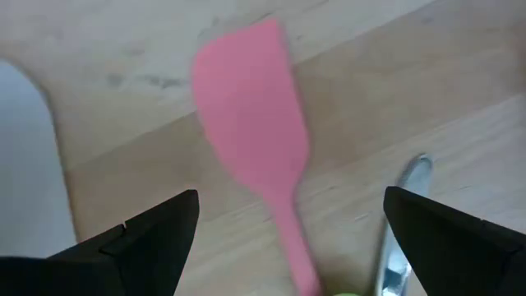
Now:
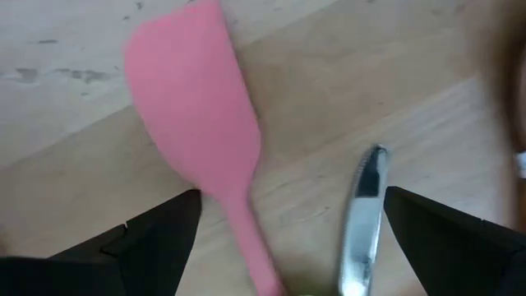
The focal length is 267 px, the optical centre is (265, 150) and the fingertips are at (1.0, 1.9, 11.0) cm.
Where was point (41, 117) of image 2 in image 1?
[120, 119]
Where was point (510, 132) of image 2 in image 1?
out of view
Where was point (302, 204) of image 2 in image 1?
[345, 208]
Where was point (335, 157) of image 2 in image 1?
[380, 165]
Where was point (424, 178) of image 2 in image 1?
[465, 188]
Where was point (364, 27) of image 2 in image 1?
[416, 45]
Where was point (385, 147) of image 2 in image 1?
[429, 158]
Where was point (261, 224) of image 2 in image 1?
[305, 224]
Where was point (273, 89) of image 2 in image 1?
[325, 100]
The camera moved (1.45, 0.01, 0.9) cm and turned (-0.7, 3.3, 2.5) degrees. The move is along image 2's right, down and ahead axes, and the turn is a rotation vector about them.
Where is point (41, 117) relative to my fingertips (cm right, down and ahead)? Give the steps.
In image 1: (120, 119)
Lens distortion: small
Corrected for the turn = (120, 119) rotated by (0.7, -3.3, -2.5) degrees = (98, 121)
Shift in x = 98 - 41 = 57 px
Pixels from centre = 98 - 265 = -167 px
Depth = (focal length * move right - pixels from centre * move ahead) / shift = (267 * 1.45 - (-167) * 0.9) / 57 = (387.15 - (-150.3)) / 57 = 537.45 / 57 = 9.4 cm
Right of the camera = (x - centre x) * depth / focal length = (41 - 265) * 9.4 / 267 = -7.9 cm
Down from the camera = (y - centre y) * depth / focal length = (117 - 150) * 9.4 / 267 = -1.2 cm
From the fingertips = (right, down, depth) - fingertips = (-7.9, -1.2, 9.4) - (1.0, 1.9, 11.0) = (-8.9, -3.1, -1.6) cm
Is that point where the fingertips would close? no
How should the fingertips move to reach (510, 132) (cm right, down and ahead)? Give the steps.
In image 1: out of view, so can't triangulate
Estimated depth ≈ 11.2 cm
Right of the camera ≈ 10.5 cm
Down from the camera ≈ -0.8 cm
From the fingertips = (right, down, depth) - fingertips = (10.5, -0.8, 11.2) - (1.0, 1.9, 11.0) = (9.5, -2.7, 0.2) cm
Is that point where the fingertips would close? no
